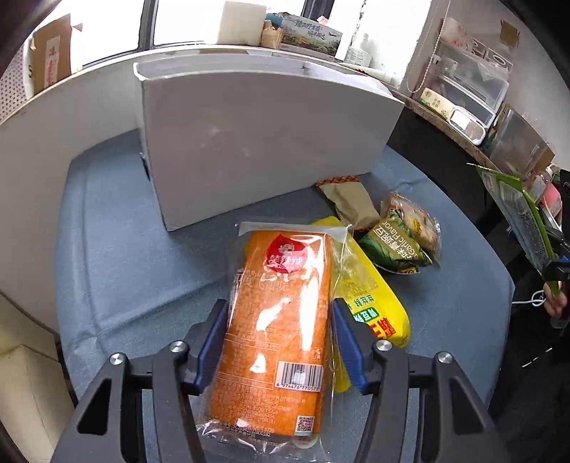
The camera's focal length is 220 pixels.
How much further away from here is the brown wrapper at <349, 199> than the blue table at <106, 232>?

Close to 60 millimeters.

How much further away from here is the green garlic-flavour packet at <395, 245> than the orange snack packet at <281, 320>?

Close to 54 millimeters.

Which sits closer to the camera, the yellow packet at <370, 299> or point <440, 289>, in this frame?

The yellow packet at <370, 299> sits closer.

